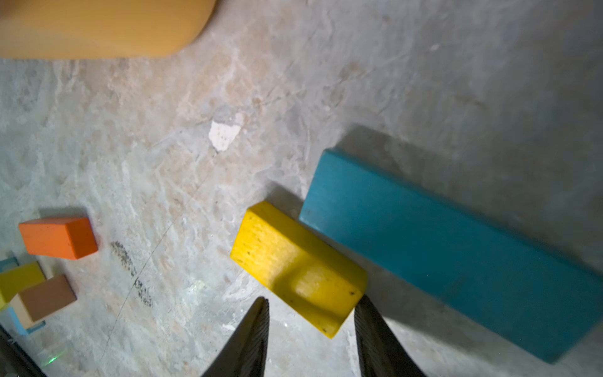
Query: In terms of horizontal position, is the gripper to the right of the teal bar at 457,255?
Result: no
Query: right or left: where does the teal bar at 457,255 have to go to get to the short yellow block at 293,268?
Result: left
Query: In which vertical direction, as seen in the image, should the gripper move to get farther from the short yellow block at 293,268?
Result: down
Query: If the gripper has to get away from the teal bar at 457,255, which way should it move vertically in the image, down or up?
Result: down
